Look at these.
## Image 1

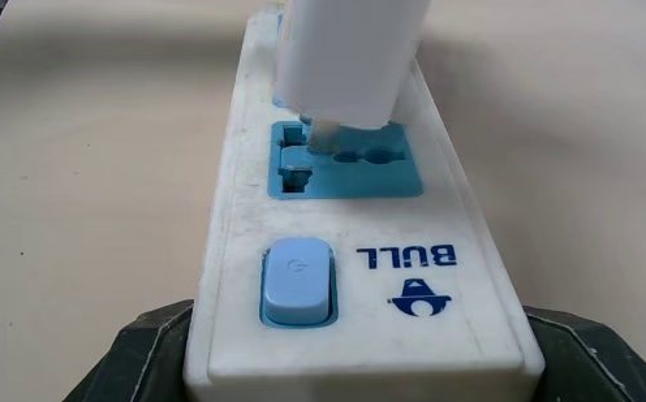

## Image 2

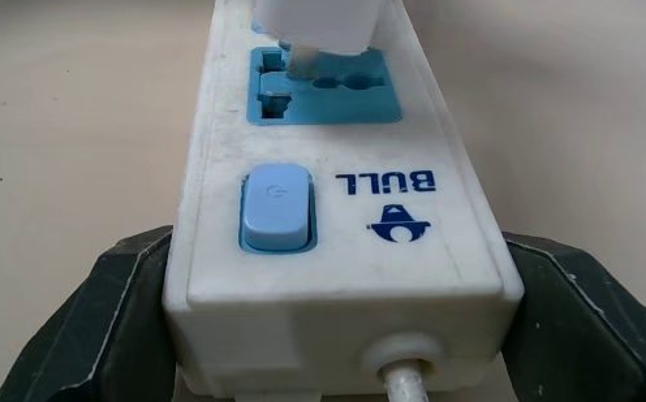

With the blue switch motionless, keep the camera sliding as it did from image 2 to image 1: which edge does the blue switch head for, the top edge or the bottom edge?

the bottom edge

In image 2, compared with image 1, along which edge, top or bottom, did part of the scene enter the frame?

bottom

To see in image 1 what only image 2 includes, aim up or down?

down

